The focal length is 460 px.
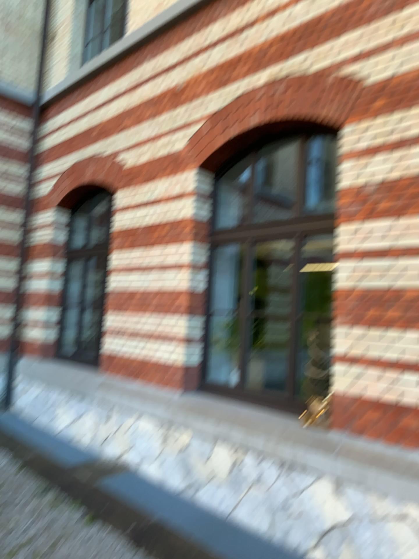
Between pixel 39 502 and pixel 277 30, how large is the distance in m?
4.66

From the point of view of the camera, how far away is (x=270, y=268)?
4324mm

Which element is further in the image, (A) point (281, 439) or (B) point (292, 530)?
(A) point (281, 439)

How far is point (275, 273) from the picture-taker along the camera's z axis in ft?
13.9

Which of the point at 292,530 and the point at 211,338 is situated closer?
the point at 292,530

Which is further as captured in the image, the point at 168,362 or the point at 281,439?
the point at 168,362

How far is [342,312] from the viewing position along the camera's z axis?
3.42m

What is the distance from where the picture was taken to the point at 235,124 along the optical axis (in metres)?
4.57

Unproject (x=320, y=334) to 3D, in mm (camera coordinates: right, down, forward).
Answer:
(937, 507, 3834)

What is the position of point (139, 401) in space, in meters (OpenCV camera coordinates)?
(-0.74, 1.38, 4.93)

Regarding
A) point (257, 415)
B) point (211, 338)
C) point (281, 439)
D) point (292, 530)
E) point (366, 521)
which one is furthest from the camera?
point (211, 338)

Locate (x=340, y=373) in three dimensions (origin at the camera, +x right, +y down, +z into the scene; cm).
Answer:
(98, 74, 342)

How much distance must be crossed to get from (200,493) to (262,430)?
0.76 metres

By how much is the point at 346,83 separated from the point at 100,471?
4.06m

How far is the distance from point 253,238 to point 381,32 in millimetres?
2025

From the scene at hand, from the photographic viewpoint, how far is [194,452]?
165 inches

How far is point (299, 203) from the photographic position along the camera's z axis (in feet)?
13.6

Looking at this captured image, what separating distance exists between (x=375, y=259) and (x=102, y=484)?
10.0ft

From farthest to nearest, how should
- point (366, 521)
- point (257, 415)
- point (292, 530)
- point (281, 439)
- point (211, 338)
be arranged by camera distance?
1. point (211, 338)
2. point (257, 415)
3. point (281, 439)
4. point (292, 530)
5. point (366, 521)

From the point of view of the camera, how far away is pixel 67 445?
4688 millimetres

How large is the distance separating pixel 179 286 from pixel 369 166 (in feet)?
7.54

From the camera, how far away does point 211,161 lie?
4.85m

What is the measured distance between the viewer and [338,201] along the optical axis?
354cm
